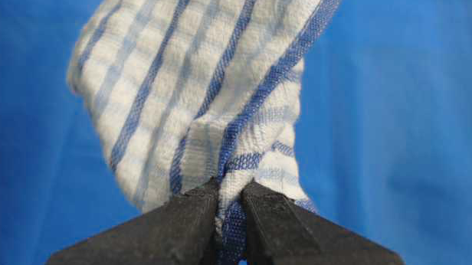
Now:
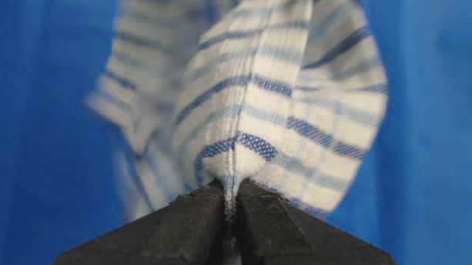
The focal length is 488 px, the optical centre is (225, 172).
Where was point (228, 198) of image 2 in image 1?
moved
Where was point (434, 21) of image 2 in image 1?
[390, 167]
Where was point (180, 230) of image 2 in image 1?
on the gripper
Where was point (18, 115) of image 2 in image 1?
[32, 234]
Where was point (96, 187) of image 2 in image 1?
out of view
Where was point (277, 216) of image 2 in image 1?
on the gripper
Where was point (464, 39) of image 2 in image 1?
[415, 183]
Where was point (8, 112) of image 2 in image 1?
[25, 231]
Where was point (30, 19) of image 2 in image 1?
[51, 152]
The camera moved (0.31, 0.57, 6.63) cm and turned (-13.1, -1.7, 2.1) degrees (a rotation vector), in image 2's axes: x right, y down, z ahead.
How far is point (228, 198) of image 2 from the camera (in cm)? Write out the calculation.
Same point in image 1: it moved, so can't triangulate
Estimated depth ≈ 14.3 cm
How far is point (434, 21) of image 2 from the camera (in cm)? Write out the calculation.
Same point in image 1: (390, 167)
Lens distortion: small
With the camera's turn undone = (390, 167) rotated by (13.1, 1.7, -2.1) degrees = (409, 46)
Parallax in x = 409 - 434 = -25 px
Pixels from centre = 409 - 225 = 184 px
Depth = (focal length * move right - pixels from centre * move ahead) / parallax = (488 * 0.31 - 184 * 6.63) / (-25) = (151.28 - 1219.92) / (-25) = -1068.64 / (-25) = 42.7 cm
